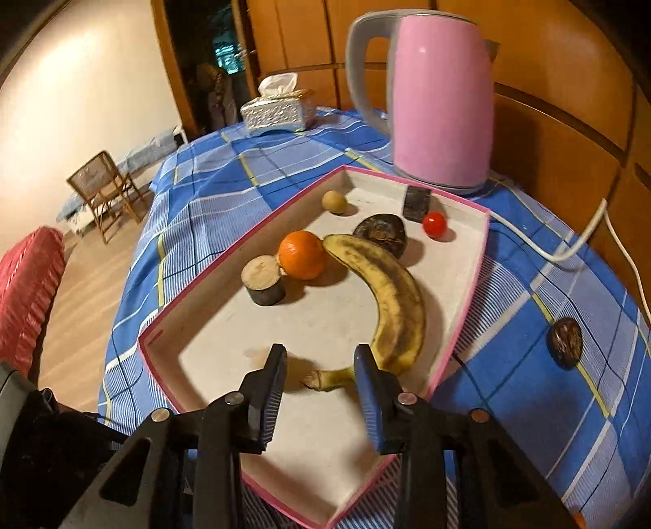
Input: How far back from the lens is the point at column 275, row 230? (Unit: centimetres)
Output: About 24.1 cm
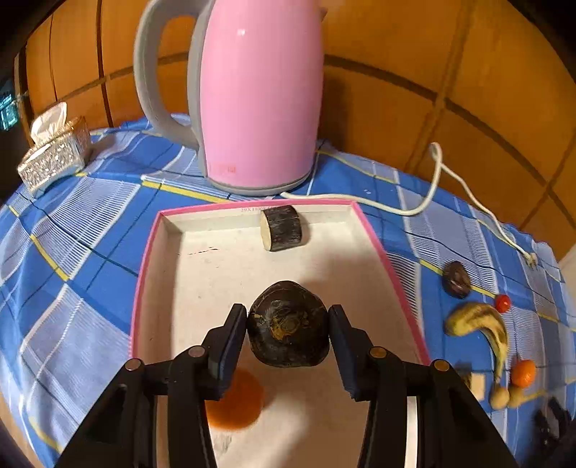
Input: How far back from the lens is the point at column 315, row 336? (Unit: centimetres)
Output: About 10.2 cm
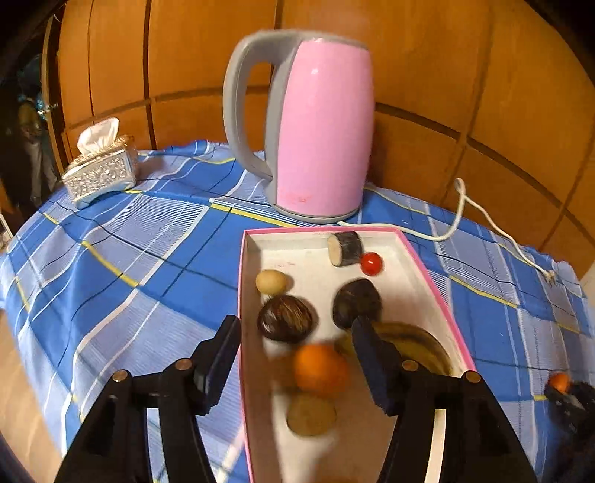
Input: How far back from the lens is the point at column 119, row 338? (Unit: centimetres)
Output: About 16.1 cm
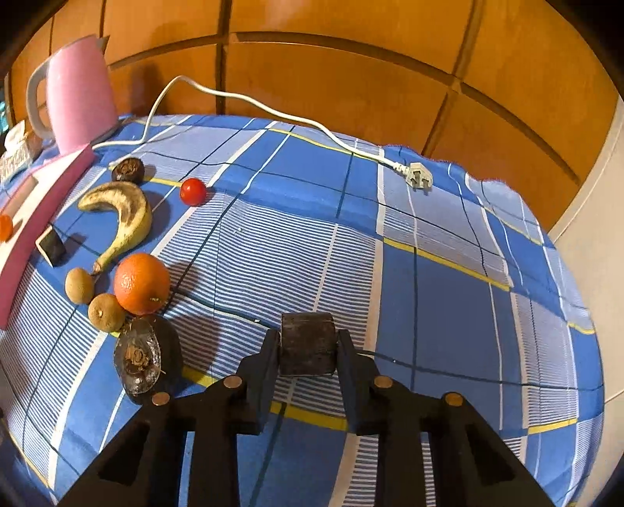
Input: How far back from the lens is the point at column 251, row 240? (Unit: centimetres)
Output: About 18.1 cm
